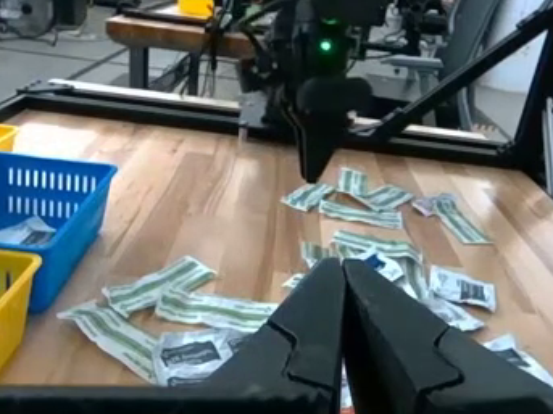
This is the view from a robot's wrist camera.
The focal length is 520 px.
What distance separates the point at (x=323, y=313) from the camera in m? Number only. -> 0.079
What distance separates the point at (x=347, y=400) from the camera in m? Number only. -> 0.306
Distance from camera to the point at (x=336, y=68) minus distance to the point at (x=199, y=368): what is it in m? Number only. -> 0.154
Depth reading at the point at (x=39, y=24) in m? Number only. -> 4.487
what is distance between the point at (x=336, y=68) and the point at (x=347, y=400)
I need it in m. Number only. -> 0.296
